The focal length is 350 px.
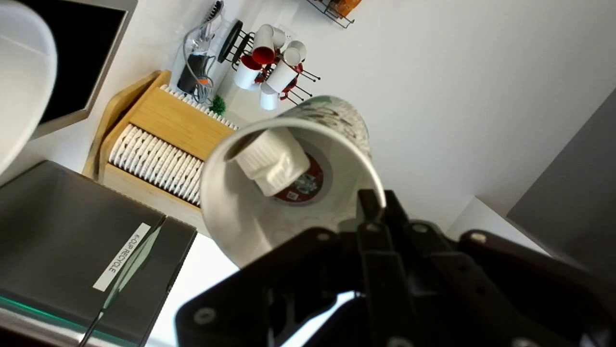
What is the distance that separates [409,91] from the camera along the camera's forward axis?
1990 millimetres

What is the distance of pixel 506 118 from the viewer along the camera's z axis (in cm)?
206.2

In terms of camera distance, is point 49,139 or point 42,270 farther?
point 49,139

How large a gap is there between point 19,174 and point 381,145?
187.1 cm

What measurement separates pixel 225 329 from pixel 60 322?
34.0 centimetres

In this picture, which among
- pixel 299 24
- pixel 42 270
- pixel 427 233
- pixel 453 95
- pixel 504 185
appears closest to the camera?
pixel 427 233

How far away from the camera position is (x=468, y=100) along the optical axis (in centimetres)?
201.5

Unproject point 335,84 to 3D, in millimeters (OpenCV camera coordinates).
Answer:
(140, -504, 1971)

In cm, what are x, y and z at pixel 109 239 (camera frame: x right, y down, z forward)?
(-23.9, 7.7, 41.9)

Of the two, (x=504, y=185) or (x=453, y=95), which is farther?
(x=504, y=185)

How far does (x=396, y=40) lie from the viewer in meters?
1.880

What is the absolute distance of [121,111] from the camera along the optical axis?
2.034 feet

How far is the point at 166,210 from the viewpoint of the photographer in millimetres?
670

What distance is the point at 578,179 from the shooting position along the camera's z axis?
6.871ft

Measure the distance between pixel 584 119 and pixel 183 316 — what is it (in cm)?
260.1

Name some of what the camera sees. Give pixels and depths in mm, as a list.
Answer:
- white ribbed coffee pod (275,162): 181 mm
- red-lidded pod (308,185): 222 mm

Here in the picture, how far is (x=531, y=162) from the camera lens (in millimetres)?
2182

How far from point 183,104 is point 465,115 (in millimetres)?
1807
